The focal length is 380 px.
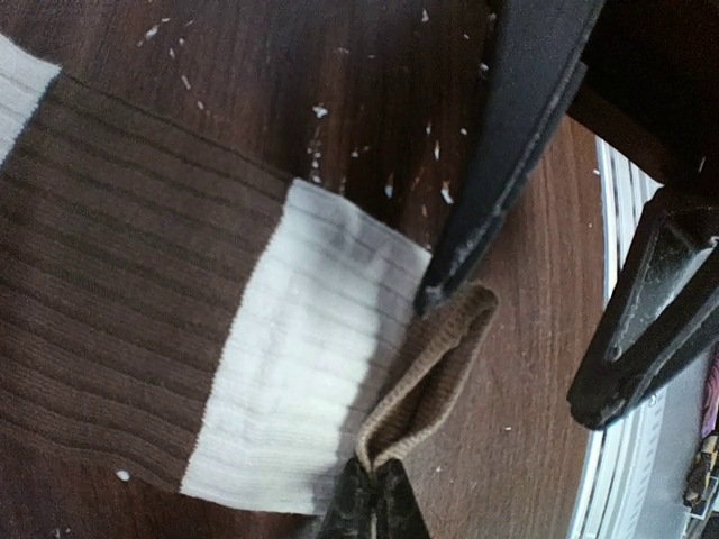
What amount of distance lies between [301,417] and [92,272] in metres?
0.059

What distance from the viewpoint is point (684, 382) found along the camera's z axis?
0.261 meters

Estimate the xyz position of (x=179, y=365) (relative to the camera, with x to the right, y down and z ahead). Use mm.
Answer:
(-42, 19, 75)

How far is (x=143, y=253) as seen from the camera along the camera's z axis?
0.234 ft

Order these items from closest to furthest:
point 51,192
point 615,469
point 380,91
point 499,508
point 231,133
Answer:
point 51,192 < point 231,133 < point 380,91 < point 499,508 < point 615,469

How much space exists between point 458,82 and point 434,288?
0.091 meters

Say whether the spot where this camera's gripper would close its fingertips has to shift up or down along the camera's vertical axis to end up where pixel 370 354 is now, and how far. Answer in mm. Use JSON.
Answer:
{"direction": "up", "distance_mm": 34}

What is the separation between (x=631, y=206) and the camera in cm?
19.2

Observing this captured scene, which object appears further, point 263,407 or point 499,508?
point 499,508

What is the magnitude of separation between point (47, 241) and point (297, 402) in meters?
0.069

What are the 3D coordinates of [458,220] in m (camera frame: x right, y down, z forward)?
(0.015, -0.010, 0.061)

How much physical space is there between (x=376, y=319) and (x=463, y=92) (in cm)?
8.6

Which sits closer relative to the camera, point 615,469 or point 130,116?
point 130,116

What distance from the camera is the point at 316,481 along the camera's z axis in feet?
0.290

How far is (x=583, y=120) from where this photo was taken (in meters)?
0.096

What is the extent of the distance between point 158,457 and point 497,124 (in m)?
0.096

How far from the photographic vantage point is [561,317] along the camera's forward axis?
146 millimetres

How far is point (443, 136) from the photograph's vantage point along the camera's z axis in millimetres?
114

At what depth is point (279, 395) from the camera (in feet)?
0.276

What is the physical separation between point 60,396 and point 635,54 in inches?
5.85

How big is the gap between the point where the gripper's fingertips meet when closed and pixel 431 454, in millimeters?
25

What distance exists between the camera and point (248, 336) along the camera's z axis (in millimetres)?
82

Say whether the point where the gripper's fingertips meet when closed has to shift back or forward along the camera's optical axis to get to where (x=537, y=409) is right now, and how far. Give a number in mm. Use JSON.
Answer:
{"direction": "forward", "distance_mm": 45}

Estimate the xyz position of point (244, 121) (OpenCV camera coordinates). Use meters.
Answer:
(-0.030, -0.039, 0.083)

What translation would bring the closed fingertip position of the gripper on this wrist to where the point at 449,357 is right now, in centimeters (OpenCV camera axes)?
(2.1, -3.2, 0.8)

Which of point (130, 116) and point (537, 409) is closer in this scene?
point (130, 116)

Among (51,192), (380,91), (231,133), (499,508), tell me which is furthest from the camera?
(499,508)
